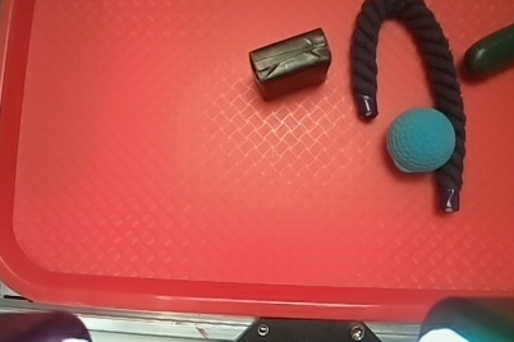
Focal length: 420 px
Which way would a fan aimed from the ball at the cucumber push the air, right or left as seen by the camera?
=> right
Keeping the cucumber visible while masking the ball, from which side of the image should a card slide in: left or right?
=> left
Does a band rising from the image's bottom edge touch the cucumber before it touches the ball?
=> no
